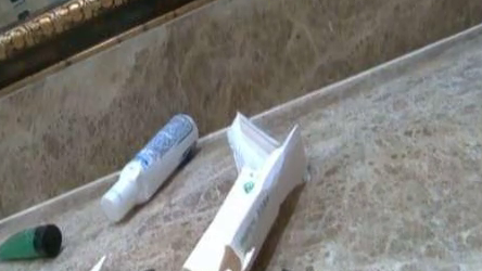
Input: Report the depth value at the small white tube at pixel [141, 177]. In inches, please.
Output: Roughly 15.1 in.
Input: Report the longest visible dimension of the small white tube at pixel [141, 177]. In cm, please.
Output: Roughly 13.7 cm.
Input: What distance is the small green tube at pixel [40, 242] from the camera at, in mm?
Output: Roughly 369 mm.
